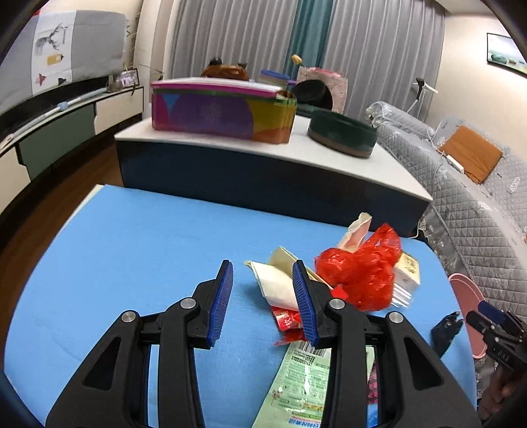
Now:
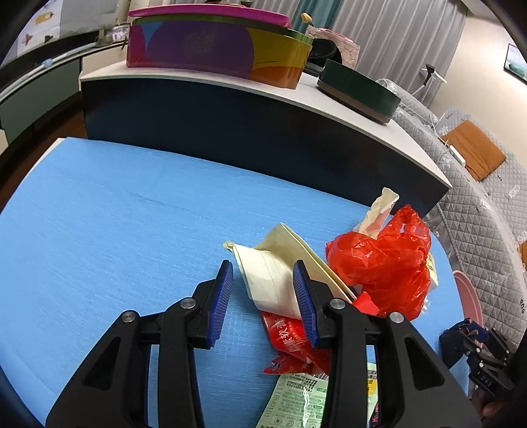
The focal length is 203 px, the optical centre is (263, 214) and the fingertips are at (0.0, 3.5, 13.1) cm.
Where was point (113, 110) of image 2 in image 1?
[145, 165]
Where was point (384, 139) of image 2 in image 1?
[362, 174]
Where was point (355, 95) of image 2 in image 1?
[339, 139]
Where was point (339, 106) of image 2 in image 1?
[325, 152]
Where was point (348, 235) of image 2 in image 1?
[329, 252]
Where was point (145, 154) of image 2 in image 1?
[172, 200]
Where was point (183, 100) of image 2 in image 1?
[202, 161]
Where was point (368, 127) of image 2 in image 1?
[349, 167]
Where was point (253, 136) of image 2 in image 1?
[258, 185]
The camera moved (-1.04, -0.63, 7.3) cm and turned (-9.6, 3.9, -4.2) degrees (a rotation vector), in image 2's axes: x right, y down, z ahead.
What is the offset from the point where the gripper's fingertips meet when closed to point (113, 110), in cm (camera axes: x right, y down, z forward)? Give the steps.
Match in image 1: (145, 165)
Lens distortion: too large to triangulate
Depth by eye ≈ 18.2 cm
Right of the camera ≈ -19.5 cm
Down from the camera ≈ -13.6 cm
Offset = (right, down, depth) − fingertips = (-19.5, -13.6, 18.2) − (0.0, 3.5, 13.1) = (-19.5, -17.1, 5.1) cm
Between the fingers? no
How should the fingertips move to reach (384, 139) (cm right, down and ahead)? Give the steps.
Match in image 1: (362, 174)
Lens distortion: too large to triangulate
Depth by eye ≈ 20.0 cm
Right of the camera ≈ 14.5 cm
Down from the camera ≈ -9.0 cm
Offset = (right, down, depth) − fingertips = (14.5, -9.0, 20.0) − (0.0, 3.5, 13.1) = (14.5, -12.5, 6.9) cm
Between the fingers? no
